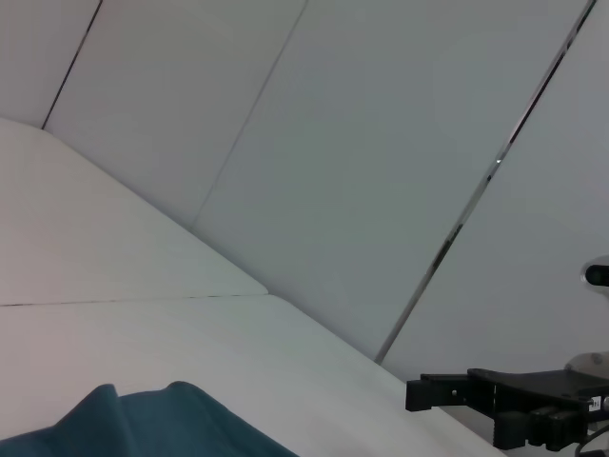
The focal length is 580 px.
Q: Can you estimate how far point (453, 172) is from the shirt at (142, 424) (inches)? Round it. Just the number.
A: 22
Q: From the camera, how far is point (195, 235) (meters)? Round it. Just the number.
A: 0.98
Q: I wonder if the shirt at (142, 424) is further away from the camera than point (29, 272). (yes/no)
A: No.
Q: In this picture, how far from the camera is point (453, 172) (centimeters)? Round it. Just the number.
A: 82
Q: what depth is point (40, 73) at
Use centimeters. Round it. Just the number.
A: 105
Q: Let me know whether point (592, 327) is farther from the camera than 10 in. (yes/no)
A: Yes.
